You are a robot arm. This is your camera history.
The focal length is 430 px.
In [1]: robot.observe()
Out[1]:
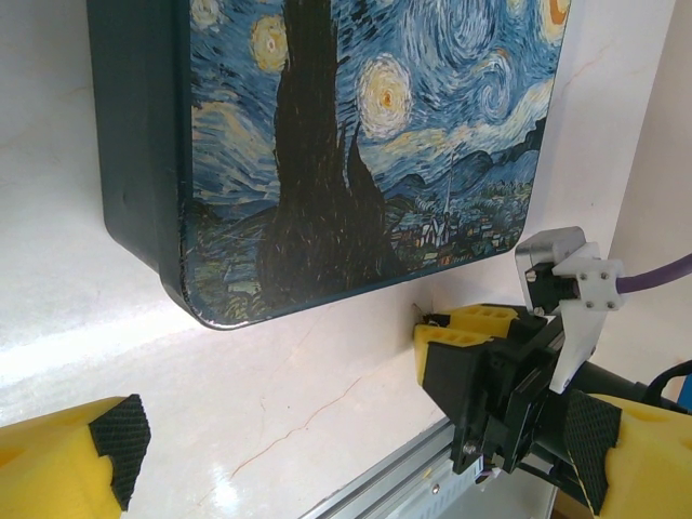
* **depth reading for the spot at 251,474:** 9.2 inches
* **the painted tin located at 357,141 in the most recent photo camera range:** 4.7 inches
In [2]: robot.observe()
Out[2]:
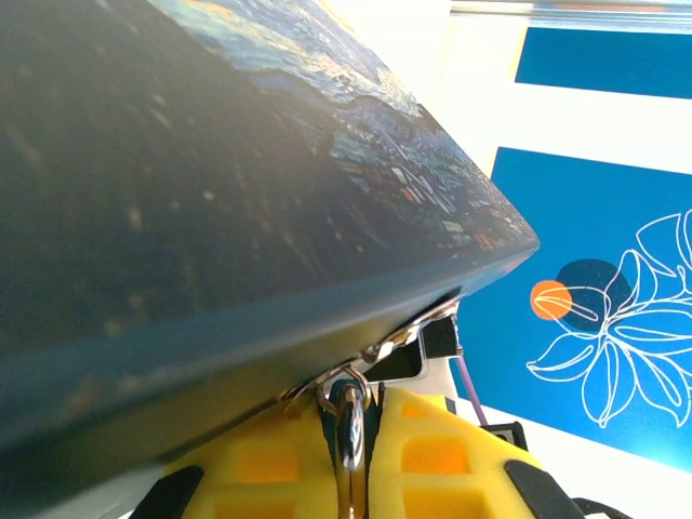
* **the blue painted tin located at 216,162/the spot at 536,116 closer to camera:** the blue painted tin located at 216,162
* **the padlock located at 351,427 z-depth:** 2.7 inches
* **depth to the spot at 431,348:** 8.6 inches
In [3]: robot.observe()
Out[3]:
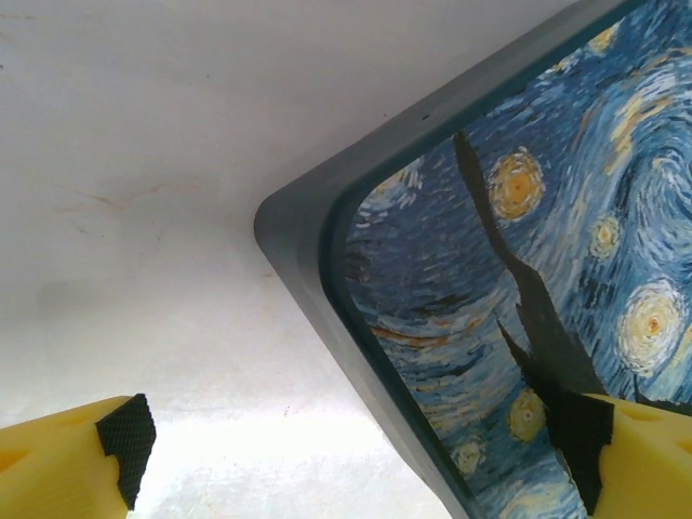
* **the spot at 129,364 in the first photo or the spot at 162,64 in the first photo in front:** the spot at 162,64 in the first photo
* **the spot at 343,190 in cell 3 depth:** 3.0 inches
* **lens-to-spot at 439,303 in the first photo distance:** 12.6 inches
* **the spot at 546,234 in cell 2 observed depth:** 26.4 inches
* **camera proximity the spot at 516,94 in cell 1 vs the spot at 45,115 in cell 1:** the spot at 45,115 in cell 1
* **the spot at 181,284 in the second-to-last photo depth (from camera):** 1.6 inches
